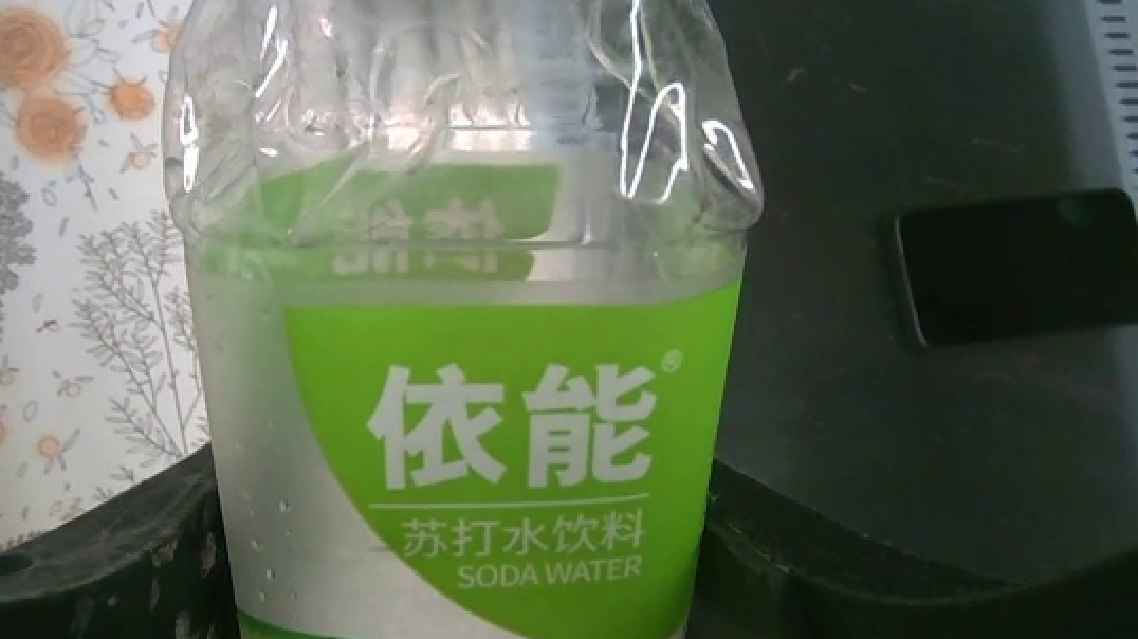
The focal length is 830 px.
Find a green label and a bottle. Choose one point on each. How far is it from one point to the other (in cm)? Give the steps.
Green label: pixel (521, 445), depth ≈ 7.4 cm
Bottle: pixel (466, 195), depth ≈ 6.9 cm
Offset across the image ≈ 2.2 cm
Depth offset = 7.4 - 6.9 = 0.5 cm
Total distance = √(offset across the image² + depth offset²) = √(2.2² + 0.5²) = 2.3 cm
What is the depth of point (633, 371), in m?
0.073
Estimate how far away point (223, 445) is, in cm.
8.4
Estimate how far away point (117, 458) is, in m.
0.366
